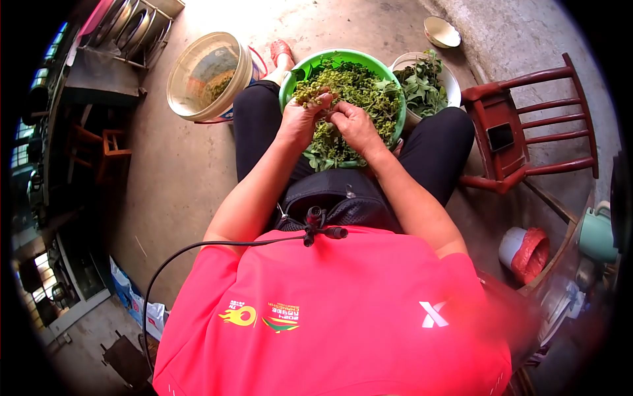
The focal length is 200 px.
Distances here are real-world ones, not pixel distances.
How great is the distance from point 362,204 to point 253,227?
0.568 ft

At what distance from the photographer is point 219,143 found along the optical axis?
83.6 cm

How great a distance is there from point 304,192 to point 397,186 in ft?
0.503

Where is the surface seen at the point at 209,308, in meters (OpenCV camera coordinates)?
(-0.110, 0.108, 0.162)

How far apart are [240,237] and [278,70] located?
0.612 m

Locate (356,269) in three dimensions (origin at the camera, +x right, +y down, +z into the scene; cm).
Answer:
(4.1, 7.3, 20.7)

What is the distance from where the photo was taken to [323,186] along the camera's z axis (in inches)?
12.53

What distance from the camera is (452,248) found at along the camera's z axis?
262 mm

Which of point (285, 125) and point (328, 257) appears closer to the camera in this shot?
point (328, 257)

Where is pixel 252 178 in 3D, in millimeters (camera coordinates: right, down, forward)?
(-109, -39, 323)

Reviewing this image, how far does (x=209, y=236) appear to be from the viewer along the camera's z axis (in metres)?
0.295

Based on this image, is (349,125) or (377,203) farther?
(349,125)

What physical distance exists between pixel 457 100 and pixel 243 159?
2.203 ft

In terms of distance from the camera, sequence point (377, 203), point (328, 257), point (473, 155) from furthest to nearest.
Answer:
point (473, 155) > point (377, 203) > point (328, 257)

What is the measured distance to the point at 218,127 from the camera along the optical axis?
32.17 inches

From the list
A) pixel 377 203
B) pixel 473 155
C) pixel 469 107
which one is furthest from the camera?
pixel 473 155

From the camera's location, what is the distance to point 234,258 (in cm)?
25.6

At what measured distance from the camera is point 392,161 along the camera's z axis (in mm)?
324

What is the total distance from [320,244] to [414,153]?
300 mm

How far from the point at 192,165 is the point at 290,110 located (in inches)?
30.96

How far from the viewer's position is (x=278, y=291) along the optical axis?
178mm

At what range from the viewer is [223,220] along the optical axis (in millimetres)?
300
